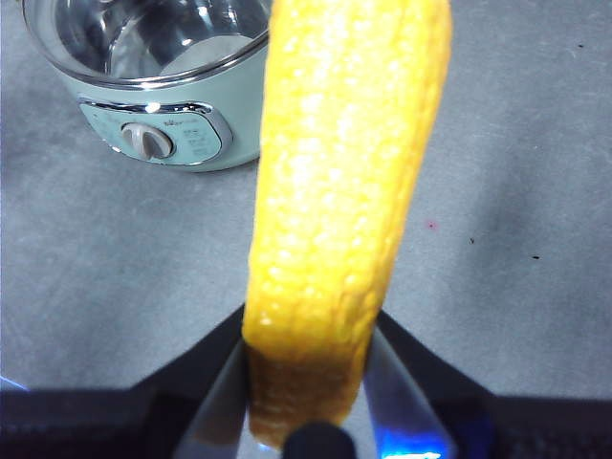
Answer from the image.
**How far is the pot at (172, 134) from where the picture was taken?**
344 millimetres.

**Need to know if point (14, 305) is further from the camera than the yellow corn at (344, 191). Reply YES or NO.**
YES.

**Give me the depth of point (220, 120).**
341 millimetres.

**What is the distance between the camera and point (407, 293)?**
367 millimetres.

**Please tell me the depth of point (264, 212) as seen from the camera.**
94 millimetres.

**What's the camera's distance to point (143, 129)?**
337 millimetres.

